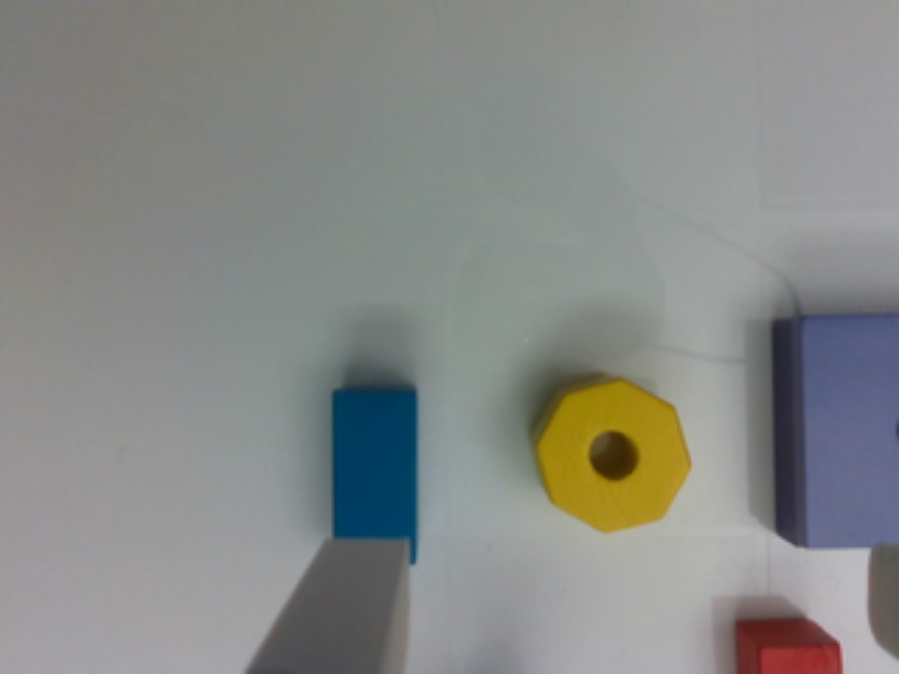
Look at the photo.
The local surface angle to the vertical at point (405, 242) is 90 deg.
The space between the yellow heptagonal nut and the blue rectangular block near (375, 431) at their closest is 1.6 inches.
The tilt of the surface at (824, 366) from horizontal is 0 deg.
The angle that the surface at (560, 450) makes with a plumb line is 89 deg.
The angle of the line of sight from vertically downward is 1 deg.
